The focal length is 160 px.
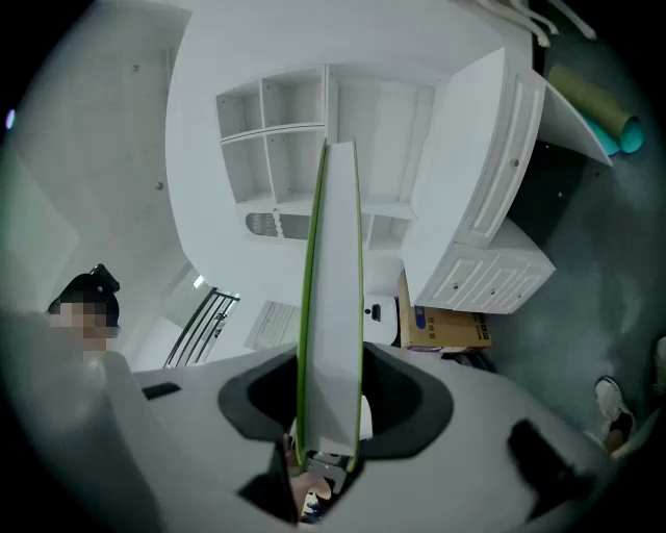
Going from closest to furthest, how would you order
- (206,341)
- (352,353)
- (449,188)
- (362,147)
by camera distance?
(352,353)
(449,188)
(362,147)
(206,341)

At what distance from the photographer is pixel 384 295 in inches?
60.20

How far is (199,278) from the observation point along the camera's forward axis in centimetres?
289.6

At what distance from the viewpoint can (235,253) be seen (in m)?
1.678

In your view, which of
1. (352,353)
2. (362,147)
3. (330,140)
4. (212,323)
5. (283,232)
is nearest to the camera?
(352,353)

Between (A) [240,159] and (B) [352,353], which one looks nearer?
(B) [352,353]

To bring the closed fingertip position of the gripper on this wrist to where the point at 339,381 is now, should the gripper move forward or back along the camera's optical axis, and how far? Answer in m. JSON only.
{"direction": "back", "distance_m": 0.023}

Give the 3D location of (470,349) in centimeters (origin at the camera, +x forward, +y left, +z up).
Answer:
(80.6, -93.6, -58.0)

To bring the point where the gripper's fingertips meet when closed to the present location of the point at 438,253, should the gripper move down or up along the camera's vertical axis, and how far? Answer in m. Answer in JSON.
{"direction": "up", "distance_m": 0.098}

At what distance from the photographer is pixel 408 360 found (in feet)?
0.249

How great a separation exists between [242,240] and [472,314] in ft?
7.153

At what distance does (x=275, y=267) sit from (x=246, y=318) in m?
1.065

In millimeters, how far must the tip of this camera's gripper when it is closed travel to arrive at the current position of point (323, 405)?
44

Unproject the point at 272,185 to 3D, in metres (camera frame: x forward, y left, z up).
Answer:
(0.810, 0.361, 0.456)

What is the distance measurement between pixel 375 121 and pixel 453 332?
1.378 m

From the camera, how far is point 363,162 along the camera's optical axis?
2.804 ft

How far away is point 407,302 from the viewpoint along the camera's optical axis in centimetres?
103.1

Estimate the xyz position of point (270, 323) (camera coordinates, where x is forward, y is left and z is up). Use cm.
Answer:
(263.4, 118.0, -105.1)

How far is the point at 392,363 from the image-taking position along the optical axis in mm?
74

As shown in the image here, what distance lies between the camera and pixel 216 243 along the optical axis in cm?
162.9

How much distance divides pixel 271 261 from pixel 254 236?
59.0 centimetres

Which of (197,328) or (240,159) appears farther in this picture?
(197,328)

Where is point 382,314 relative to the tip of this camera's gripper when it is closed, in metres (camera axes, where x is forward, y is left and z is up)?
(1.169, -0.409, -0.370)

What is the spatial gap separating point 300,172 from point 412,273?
3.105 ft

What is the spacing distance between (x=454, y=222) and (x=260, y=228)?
1102 millimetres

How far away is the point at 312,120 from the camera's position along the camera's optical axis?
72.3 cm

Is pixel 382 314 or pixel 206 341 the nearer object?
pixel 382 314
